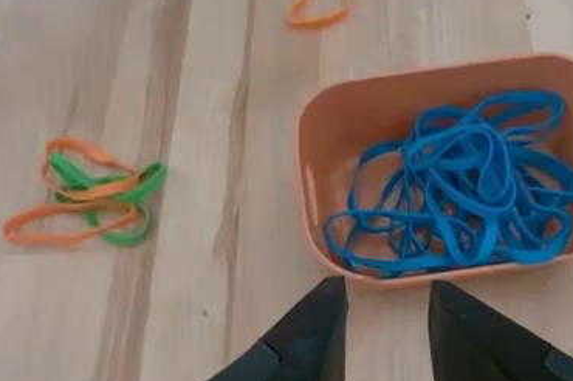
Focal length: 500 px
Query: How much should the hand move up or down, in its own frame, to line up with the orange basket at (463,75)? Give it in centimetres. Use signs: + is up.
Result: 3.1
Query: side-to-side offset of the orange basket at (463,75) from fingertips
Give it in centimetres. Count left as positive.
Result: -5.0
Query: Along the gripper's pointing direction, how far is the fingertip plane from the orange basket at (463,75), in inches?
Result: 6.7
